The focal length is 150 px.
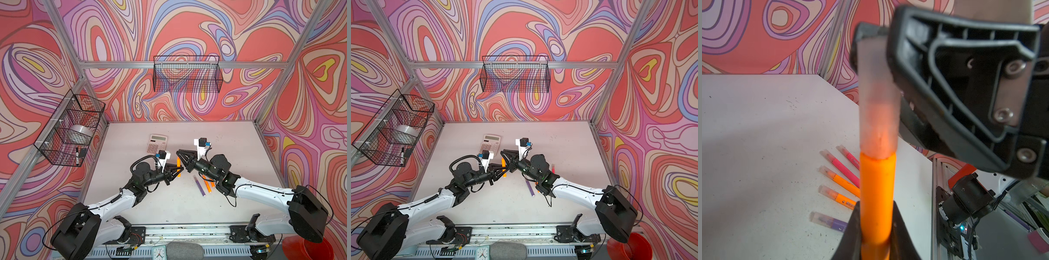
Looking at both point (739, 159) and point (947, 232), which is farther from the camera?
point (947, 232)

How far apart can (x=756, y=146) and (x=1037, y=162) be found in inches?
16.05

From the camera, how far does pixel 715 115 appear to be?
12.27 inches

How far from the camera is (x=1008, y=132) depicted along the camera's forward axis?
2.67 inches

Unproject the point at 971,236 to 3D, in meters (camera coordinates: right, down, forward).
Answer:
(0.281, 0.289, 0.433)

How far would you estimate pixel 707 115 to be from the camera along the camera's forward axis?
0.993 ft

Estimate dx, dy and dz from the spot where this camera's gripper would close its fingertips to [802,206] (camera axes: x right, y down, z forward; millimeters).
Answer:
(-133, 82, 174)

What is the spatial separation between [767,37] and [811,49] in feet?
0.66

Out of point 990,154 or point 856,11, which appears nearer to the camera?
point 990,154

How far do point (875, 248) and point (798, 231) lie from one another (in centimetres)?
23.6

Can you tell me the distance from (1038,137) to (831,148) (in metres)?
0.40

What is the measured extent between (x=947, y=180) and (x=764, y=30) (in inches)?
33.62

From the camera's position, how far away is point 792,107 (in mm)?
461

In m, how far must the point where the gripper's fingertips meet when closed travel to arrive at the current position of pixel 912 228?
0.33

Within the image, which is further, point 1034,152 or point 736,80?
point 736,80

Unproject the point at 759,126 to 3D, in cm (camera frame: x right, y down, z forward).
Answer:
(-28.0, -0.8, 34.7)

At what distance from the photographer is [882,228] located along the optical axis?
65mm

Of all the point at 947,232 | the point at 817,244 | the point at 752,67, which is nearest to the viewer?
the point at 817,244

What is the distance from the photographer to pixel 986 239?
1.516 ft

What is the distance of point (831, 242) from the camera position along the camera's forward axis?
0.25m

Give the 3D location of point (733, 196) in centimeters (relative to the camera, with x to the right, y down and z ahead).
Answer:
(-22.5, 9.9, 23.0)

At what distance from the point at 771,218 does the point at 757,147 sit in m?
0.15

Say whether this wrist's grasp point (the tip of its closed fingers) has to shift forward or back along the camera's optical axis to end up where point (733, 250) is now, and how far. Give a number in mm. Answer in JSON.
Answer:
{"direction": "forward", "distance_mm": 96}

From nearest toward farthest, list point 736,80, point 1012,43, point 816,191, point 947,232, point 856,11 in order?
point 1012,43, point 816,191, point 947,232, point 736,80, point 856,11

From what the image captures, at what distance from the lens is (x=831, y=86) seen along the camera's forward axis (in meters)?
0.72

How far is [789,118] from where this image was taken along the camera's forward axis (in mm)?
417

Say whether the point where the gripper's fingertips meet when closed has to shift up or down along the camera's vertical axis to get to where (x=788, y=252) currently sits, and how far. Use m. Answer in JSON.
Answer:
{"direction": "down", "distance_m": 0.119}
